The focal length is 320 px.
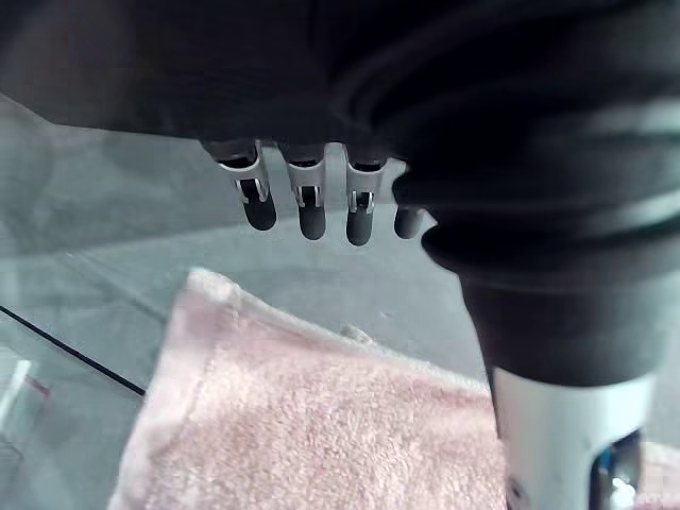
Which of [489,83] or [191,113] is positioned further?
[191,113]

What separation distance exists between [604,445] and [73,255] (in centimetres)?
39.6

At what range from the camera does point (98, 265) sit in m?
0.291

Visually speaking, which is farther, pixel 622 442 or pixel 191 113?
pixel 191 113

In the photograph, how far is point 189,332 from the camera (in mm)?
240

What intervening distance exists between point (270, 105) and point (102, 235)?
318 mm

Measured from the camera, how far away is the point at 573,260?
45 mm

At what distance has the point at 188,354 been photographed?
0.770ft

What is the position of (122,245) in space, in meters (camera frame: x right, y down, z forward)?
(-0.202, -0.019, 0.288)

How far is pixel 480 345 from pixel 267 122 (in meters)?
0.064

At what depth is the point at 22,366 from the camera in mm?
290

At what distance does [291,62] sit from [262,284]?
189 millimetres

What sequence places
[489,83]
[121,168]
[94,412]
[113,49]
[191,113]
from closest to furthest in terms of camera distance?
[489,83]
[191,113]
[113,49]
[94,412]
[121,168]

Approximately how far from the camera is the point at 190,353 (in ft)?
0.770

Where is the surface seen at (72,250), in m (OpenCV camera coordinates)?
(-0.264, -0.017, 0.307)

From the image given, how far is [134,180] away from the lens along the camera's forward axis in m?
0.304

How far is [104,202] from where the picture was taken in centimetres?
31.0

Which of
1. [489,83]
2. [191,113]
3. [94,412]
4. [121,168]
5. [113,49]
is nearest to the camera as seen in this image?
[489,83]

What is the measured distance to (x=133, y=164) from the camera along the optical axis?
0.311m

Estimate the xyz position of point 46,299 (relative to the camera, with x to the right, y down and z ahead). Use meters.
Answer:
(-0.285, 0.030, 0.302)

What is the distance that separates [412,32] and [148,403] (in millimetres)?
279

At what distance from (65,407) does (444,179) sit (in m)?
0.347
